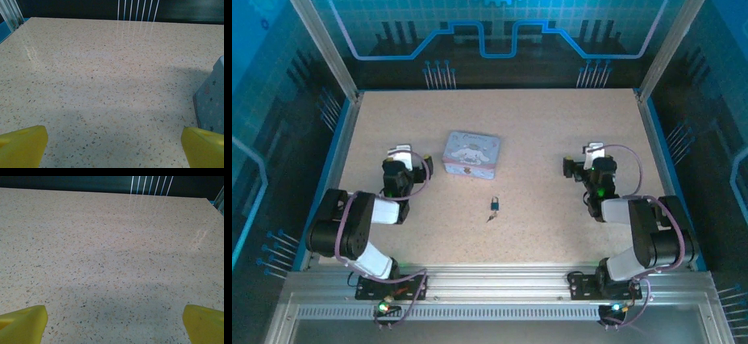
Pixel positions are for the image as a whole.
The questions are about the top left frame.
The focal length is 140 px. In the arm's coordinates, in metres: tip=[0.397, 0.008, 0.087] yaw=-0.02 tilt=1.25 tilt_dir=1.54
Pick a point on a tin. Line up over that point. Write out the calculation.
Tin: pixel (212, 101)
Going straight down, the gripper lands at: (111, 164)
Offset right in the picture ≈ 0.116 m
Offset up in the picture ≈ 0.057 m
Picture right, in the arm's axes = (cos(yaw), sin(yaw)) = (cos(-0.02), sin(-0.02)) = (1.000, -0.020)
Picture up, in the arm's axes = (-sin(yaw), cos(yaw)) = (0.020, 1.000)
Move = offset right × picture right + offset up × picture up = 0.116 × (1.000, -0.020) + 0.057 × (0.020, 1.000) = (0.117, 0.055) m
Goal = tip + move = (0.397, 0.008) + (0.117, 0.055) = (0.514, 0.063) m
Length of the move = √(0.117² + 0.055²) = 0.129 m
Lined up to begin with (within 0.02 m)? 0.129 ≥ 0.02, so no
